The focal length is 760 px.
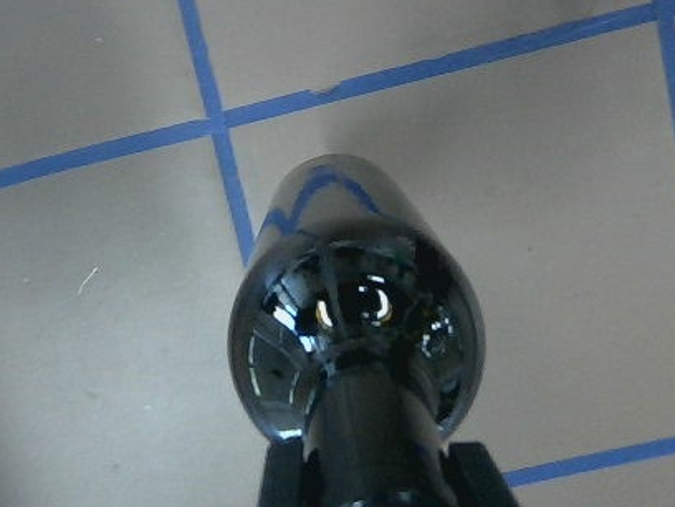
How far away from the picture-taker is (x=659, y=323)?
433mm

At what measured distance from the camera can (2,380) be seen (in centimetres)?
44.9

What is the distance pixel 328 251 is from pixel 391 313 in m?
0.025

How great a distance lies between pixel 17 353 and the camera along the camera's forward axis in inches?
17.55

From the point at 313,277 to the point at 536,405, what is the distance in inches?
11.11

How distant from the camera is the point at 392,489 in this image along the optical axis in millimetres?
130

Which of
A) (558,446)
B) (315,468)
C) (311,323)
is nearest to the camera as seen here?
(315,468)

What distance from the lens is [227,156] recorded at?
1.376 feet

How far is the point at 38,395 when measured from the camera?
45.1 cm

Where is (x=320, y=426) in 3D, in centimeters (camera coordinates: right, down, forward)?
(-0.4, 3.6, 16.2)

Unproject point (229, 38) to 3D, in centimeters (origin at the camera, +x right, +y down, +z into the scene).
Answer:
(-5.9, -11.6, 40.6)

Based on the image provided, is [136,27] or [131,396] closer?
[136,27]

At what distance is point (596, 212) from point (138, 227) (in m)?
0.254

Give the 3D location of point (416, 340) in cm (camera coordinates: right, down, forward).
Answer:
(2.0, 2.2, 19.6)

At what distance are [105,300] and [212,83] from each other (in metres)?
0.138

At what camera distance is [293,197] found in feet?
0.959

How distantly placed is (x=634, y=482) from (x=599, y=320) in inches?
3.92

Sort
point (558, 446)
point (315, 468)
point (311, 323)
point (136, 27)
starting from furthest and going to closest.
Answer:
point (558, 446) > point (136, 27) > point (311, 323) > point (315, 468)

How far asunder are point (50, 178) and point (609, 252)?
31.4 centimetres

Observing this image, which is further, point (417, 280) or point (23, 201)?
point (23, 201)

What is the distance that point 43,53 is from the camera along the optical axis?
410 mm

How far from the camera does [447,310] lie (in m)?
0.204

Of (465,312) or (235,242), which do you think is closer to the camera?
(465,312)
